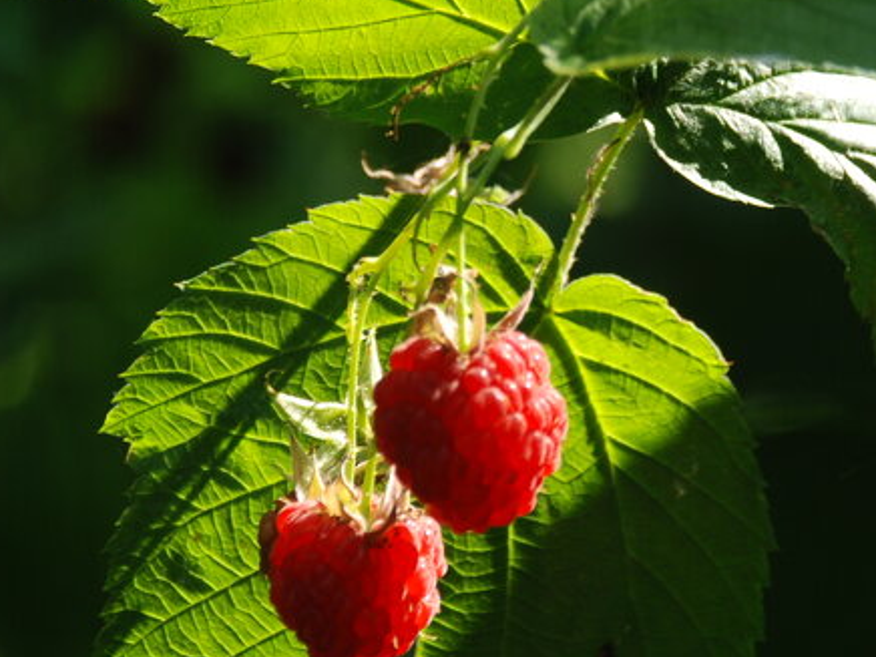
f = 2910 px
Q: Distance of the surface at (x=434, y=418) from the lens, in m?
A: 0.218 metres
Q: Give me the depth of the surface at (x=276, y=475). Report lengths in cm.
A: 23.8 centimetres
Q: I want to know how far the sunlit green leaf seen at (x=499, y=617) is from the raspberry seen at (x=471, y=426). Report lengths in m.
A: 0.033 metres
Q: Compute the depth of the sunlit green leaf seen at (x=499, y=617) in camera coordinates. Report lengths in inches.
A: 9.7 inches
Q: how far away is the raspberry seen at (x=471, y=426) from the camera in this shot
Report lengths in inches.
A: 8.6 inches
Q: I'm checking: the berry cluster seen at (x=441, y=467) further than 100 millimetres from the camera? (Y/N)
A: Y
